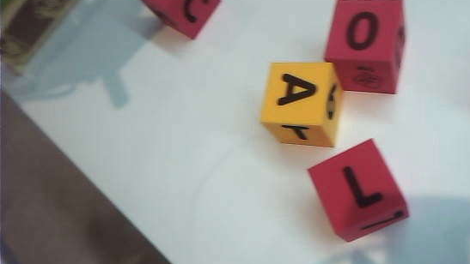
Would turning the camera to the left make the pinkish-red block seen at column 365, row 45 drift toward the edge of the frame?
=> yes
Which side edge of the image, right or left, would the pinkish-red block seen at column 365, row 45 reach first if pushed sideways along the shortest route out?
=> right
